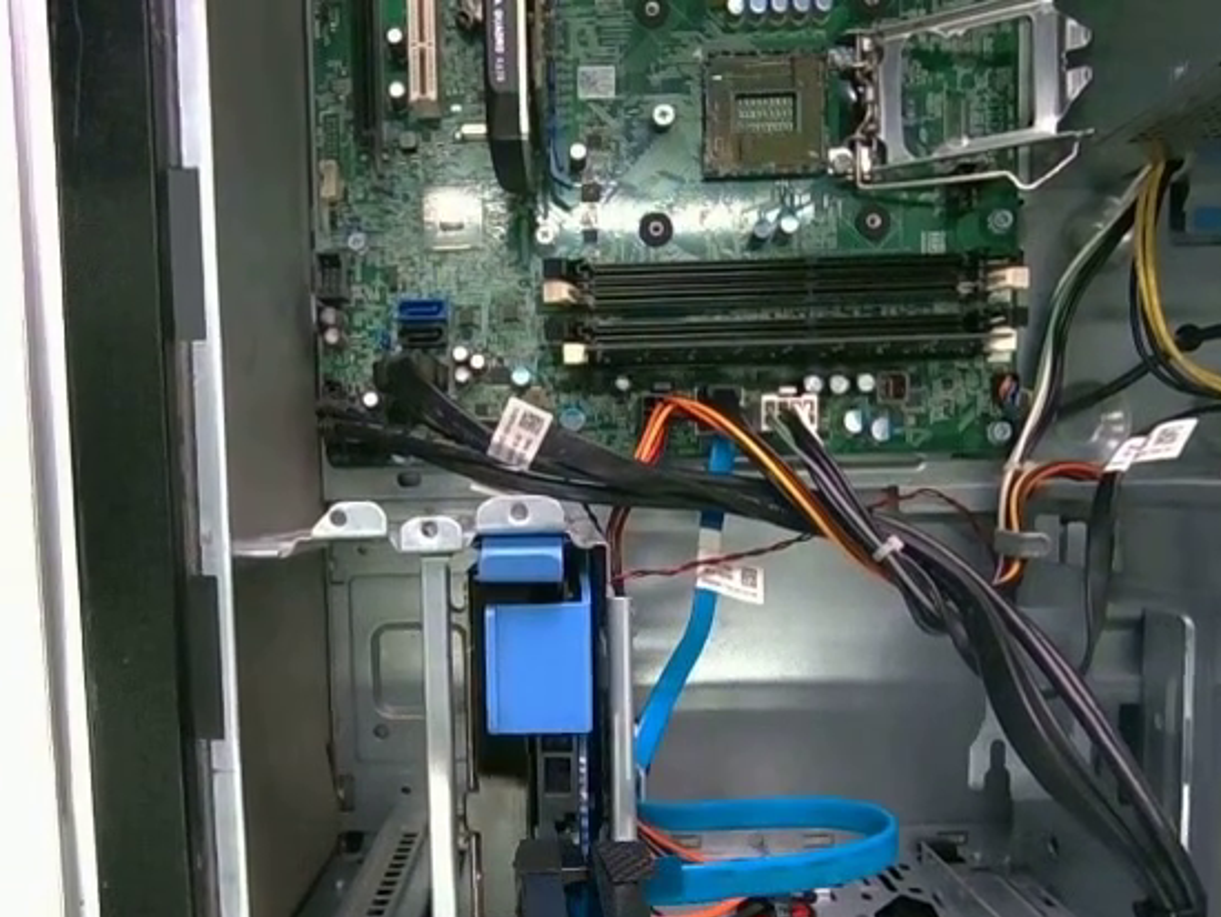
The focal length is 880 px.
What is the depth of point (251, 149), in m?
0.24
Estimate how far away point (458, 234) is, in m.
0.31
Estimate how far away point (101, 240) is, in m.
0.16
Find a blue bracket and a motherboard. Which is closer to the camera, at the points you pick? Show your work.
Blue bracket: pixel (538, 653), depth: about 17.7 cm
Motherboard: pixel (593, 209), depth: about 30.8 cm
Depths: 17.7 < 30.8
Closer: blue bracket
